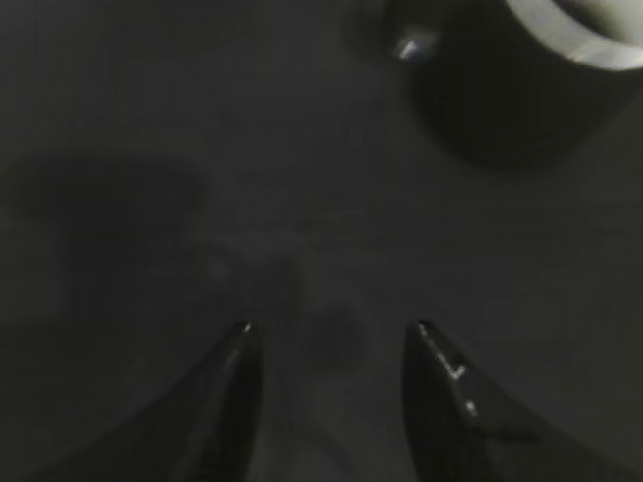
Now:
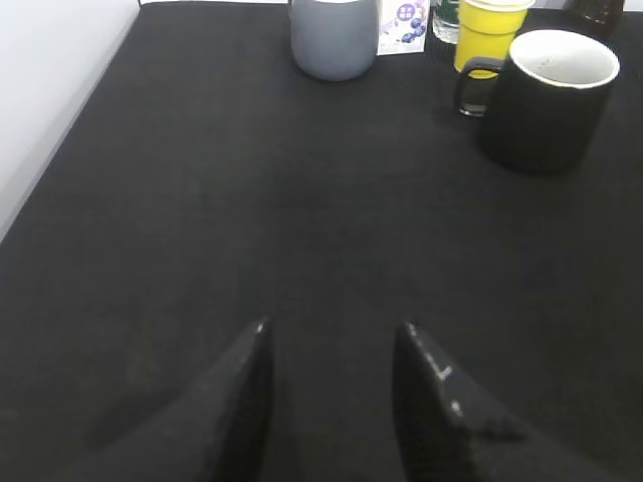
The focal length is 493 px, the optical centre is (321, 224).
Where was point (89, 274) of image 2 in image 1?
out of view
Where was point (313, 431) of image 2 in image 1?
out of view
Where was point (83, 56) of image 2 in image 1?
out of view
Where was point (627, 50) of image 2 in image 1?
out of view
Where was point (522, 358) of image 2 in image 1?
out of view
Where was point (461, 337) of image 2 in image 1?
out of view
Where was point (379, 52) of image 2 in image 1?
out of view
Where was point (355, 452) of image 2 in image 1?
out of view
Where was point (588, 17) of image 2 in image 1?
out of view
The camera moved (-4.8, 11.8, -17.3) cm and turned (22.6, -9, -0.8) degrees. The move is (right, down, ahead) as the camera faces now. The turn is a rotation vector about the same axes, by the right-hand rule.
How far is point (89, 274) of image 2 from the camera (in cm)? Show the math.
Match in image 1: out of view, so can't triangulate
Depth by eye: about 34.4 cm
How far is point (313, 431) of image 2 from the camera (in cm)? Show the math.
Match in image 1: out of view, so can't triangulate
Depth by eye: about 27.3 cm
